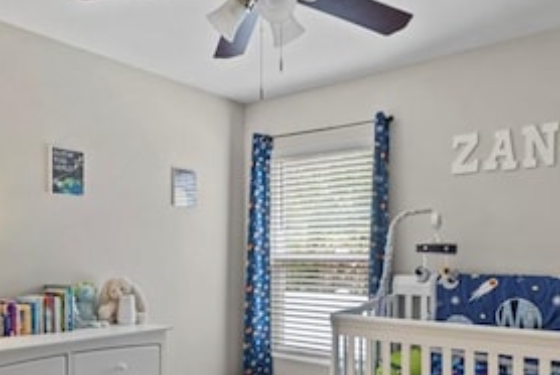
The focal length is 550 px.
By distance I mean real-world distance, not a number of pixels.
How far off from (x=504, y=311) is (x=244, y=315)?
5.94ft

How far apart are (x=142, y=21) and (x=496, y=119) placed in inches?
77.5

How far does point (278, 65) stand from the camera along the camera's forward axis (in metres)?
3.46

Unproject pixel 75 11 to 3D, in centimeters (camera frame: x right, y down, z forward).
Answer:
(-98, -82, 267)

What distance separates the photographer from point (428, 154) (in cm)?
343

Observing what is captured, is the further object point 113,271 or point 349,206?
point 349,206

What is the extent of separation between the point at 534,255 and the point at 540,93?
2.77 ft

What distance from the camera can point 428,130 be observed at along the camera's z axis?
3.44m

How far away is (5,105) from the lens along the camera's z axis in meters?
2.72

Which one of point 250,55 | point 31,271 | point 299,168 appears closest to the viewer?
point 31,271

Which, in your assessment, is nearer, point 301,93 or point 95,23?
point 95,23

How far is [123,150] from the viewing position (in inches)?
131

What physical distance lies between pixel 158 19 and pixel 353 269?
196cm

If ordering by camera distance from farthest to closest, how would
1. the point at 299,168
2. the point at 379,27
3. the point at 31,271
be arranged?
the point at 299,168 → the point at 31,271 → the point at 379,27

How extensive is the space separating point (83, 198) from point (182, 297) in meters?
0.99

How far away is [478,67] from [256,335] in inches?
87.0

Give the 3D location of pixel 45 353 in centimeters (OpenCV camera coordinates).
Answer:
(-104, 73, 227)

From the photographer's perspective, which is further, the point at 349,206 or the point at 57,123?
the point at 349,206

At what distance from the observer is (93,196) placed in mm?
3113

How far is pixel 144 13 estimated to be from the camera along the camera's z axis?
2.71 meters

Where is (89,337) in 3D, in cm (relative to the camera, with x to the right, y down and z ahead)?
(-90, 71, 246)

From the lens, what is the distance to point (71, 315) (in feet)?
8.74

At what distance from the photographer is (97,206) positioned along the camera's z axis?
10.3 ft
